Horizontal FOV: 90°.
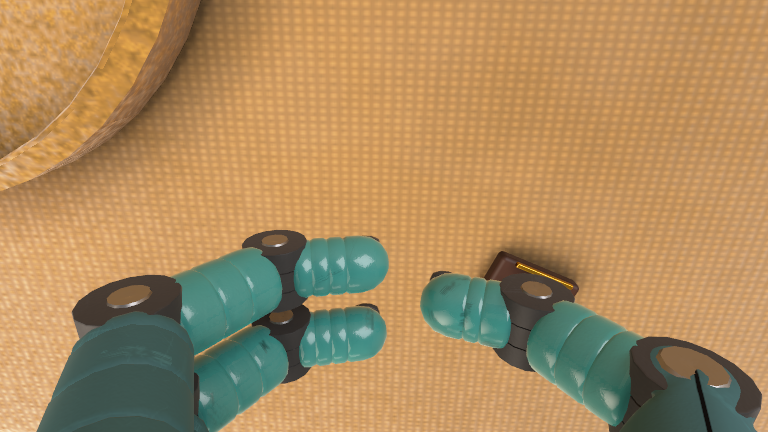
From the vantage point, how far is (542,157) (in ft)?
0.702

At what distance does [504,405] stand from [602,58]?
23.3 centimetres

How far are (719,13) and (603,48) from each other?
0.178ft

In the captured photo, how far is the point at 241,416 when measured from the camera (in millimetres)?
291

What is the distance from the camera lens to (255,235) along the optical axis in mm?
102

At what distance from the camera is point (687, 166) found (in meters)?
0.213

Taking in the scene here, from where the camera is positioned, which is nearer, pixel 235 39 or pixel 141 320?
pixel 141 320

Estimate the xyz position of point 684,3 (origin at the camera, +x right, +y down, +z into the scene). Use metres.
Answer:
(0.145, -0.102, 0.185)

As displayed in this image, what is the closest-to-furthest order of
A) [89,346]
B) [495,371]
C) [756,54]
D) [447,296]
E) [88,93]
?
[89,346], [447,296], [88,93], [756,54], [495,371]

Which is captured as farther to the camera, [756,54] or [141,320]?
[756,54]

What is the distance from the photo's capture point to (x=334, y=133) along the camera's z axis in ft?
0.701

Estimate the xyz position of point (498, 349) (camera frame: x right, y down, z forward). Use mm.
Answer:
(30, 35, 102)

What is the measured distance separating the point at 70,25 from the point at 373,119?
0.518ft

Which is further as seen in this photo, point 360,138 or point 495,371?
point 495,371

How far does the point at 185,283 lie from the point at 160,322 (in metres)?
0.012

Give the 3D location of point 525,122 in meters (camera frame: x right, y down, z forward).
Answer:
(0.076, -0.050, 0.208)

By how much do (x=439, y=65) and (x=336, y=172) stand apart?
8.0 cm

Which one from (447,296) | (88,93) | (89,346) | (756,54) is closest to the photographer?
(89,346)

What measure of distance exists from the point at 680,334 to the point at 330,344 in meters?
0.257

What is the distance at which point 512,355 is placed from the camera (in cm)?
9.8

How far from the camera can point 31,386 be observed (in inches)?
11.36

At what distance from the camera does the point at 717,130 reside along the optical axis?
0.205 m

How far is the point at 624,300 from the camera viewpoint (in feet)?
0.799
